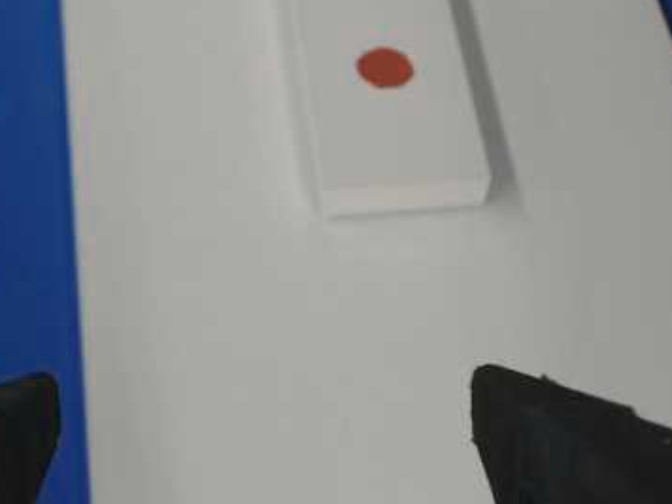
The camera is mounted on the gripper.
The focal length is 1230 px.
<question>Let me know the depth of pixel (535, 429). Roughly is fine. Use a full sentence.</question>
<answer>The distance between the camera and pixel (535, 429) comes out to 129 mm.</answer>
<question>Let me know the depth of pixel (565, 306). Roughly is fine. Use a full sentence.</question>
<answer>The distance between the camera and pixel (565, 306) comes out to 393 mm.</answer>
<question>Let me know the depth of pixel (544, 489). Roughly is fine. Use a full sentence.</question>
<answer>The distance between the camera and pixel (544, 489) comes out to 127 mm.</answer>
<question>Let me know the depth of pixel (357, 442). Roughly is fine. Use a full sentence.</question>
<answer>The distance between the camera and pixel (357, 442) comes out to 365 mm.</answer>
<question>Let me know the depth of pixel (146, 263). Roughly is fine. Use a full sentence.</question>
<answer>The distance between the camera and pixel (146, 263) comes out to 400 mm.</answer>
